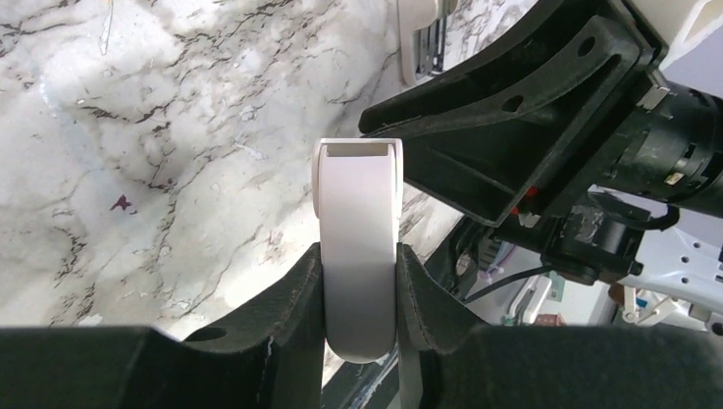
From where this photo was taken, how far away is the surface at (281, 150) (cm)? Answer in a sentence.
The surface at (281, 150) sits 21.0cm from the camera.
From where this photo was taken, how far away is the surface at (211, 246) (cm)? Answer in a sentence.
The surface at (211, 246) sits 19.5cm from the camera.
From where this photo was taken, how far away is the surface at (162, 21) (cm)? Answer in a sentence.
The surface at (162, 21) sits 14.9cm from the camera.
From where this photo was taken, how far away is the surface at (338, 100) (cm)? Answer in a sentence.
The surface at (338, 100) sits 23.1cm from the camera.
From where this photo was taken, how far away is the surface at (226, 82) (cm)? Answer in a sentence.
The surface at (226, 82) sits 17.5cm from the camera.
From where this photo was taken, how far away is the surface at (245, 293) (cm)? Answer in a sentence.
The surface at (245, 293) sits 22.2cm from the camera.
